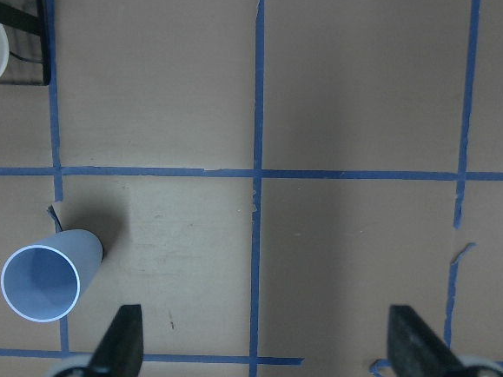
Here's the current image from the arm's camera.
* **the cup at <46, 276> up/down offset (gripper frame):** Down: 3.8 inches.
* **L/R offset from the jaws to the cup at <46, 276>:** Left: 8.9 inches.
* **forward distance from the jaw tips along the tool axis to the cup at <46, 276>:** 11.3 inches.
